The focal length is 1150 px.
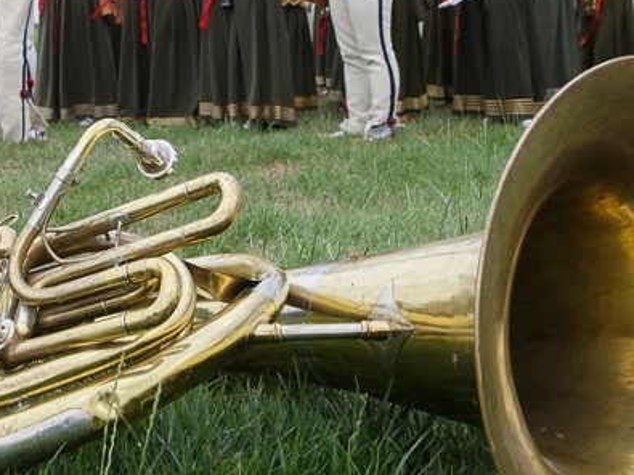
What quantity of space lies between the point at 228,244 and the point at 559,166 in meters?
1.93

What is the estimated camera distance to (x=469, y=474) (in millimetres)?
1913

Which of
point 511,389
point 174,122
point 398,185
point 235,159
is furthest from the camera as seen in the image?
point 174,122

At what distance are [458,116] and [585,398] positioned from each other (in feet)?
22.1

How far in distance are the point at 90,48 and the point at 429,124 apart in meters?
2.90

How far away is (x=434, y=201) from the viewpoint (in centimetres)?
410

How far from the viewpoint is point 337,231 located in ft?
11.5

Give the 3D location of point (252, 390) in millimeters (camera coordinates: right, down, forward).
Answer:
(-118, 280, 2125)

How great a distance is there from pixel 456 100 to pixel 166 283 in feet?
23.4

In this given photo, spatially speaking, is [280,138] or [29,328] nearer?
[29,328]

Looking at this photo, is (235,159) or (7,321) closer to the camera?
(7,321)

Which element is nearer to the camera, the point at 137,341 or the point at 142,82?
the point at 137,341

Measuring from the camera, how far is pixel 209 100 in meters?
8.08

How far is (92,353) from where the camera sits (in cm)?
159

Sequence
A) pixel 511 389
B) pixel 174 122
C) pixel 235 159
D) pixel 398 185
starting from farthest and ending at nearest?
pixel 174 122 → pixel 235 159 → pixel 398 185 → pixel 511 389

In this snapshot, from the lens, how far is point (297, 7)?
29.9 feet

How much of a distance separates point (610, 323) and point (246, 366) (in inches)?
23.3

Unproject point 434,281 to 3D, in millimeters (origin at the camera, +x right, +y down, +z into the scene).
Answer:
(160, 60, 1629)

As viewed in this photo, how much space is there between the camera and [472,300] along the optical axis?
1523 millimetres

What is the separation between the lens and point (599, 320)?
192 centimetres

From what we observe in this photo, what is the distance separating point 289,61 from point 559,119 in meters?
6.27

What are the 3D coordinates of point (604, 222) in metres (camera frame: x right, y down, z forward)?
(0.45, -0.03, 1.87)

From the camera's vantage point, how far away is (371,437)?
1995 millimetres
